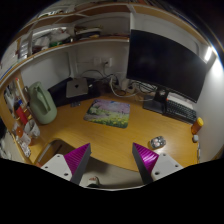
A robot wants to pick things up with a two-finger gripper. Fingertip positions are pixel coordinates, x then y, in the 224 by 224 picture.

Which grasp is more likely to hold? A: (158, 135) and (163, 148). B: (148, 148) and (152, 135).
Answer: A

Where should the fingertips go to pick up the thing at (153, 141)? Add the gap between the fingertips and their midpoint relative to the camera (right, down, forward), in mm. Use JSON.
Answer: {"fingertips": [[155, 136], [159, 149]], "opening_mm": 78, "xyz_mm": [242, 166, 398]}

